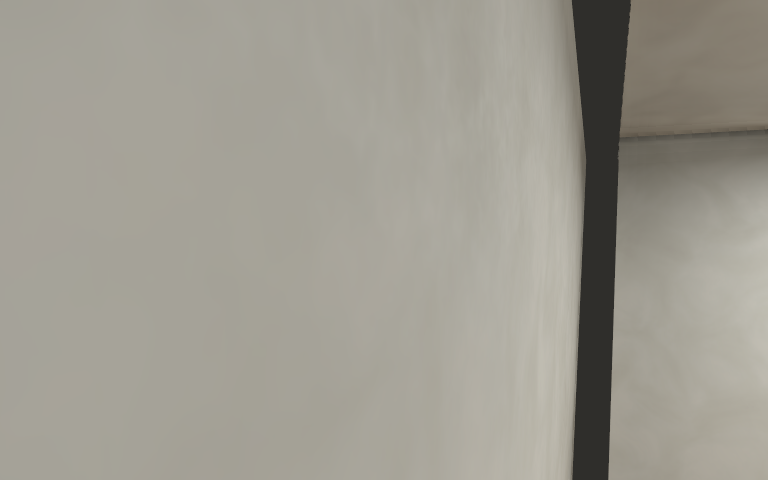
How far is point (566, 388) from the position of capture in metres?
2.412

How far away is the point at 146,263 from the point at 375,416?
0.798 ft

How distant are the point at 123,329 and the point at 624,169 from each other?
11.273 ft

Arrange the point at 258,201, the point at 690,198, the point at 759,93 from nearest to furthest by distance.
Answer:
1. the point at 258,201
2. the point at 759,93
3. the point at 690,198

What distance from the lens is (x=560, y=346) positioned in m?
1.977

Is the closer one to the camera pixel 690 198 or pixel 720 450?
pixel 720 450

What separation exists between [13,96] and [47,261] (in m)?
0.050

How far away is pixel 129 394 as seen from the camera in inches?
6.88

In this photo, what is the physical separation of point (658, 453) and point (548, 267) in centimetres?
206.1

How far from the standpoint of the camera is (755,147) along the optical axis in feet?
9.294

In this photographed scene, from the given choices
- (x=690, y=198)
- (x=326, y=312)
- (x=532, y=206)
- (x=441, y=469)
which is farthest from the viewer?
(x=690, y=198)

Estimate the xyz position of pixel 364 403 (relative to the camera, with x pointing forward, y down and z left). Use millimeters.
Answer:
(349, 122, 15)

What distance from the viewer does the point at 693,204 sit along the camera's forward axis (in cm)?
291.2

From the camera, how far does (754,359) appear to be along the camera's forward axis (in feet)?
8.679

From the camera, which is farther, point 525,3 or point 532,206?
point 532,206

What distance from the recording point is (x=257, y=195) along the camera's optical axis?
0.771ft

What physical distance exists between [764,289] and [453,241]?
3019 millimetres

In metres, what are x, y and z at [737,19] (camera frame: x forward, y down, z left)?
(1.923, -0.907, -1.453)

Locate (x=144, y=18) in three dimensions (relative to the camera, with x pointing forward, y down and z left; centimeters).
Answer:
(17.5, -8.3, 9.0)

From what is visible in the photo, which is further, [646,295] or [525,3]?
[646,295]

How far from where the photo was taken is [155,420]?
0.185 m

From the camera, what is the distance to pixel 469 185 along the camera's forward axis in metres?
0.594

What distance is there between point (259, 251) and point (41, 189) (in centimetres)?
10.4
